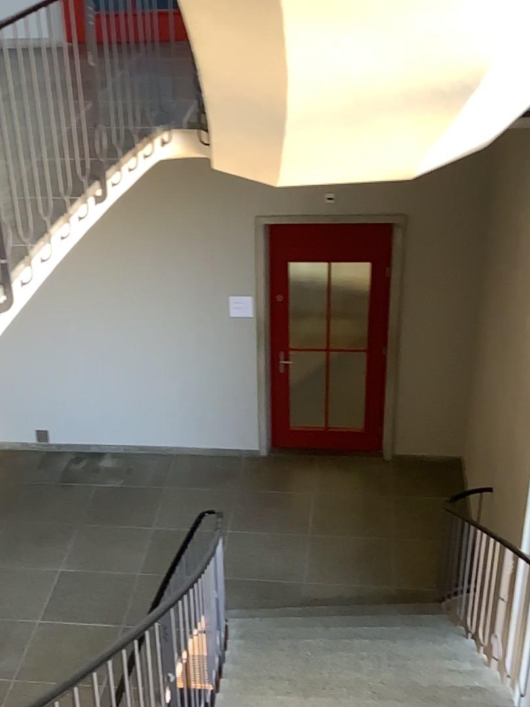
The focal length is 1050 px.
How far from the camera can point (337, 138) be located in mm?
5006

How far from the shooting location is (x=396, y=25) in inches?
139

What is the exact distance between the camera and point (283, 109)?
4.54m

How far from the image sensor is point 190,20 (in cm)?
381
